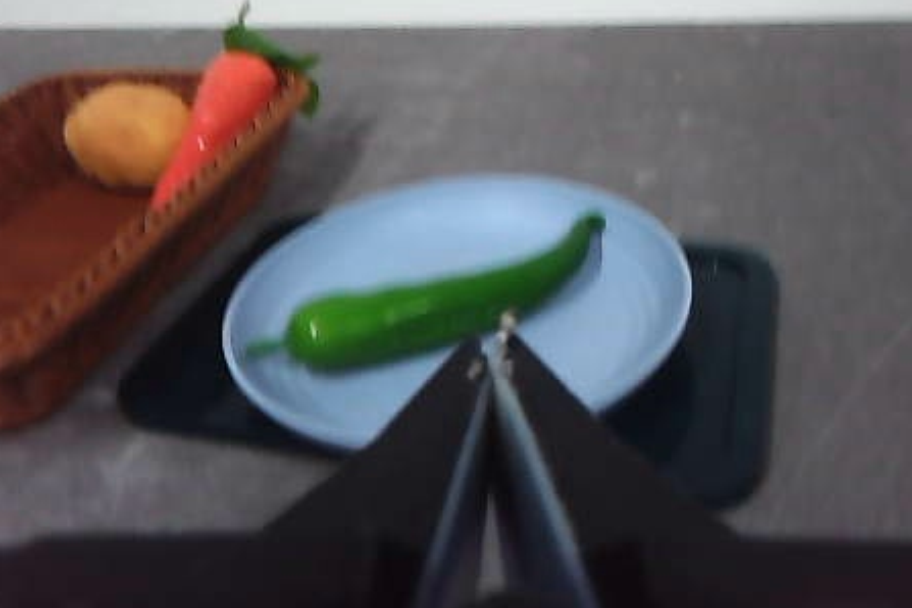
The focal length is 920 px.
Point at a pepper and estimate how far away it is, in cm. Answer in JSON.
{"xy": [437, 309], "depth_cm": 37.5}
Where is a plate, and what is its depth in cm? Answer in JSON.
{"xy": [639, 286], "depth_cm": 40.3}
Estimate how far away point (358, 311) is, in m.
0.370
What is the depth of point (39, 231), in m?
0.505
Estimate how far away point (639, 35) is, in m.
0.724
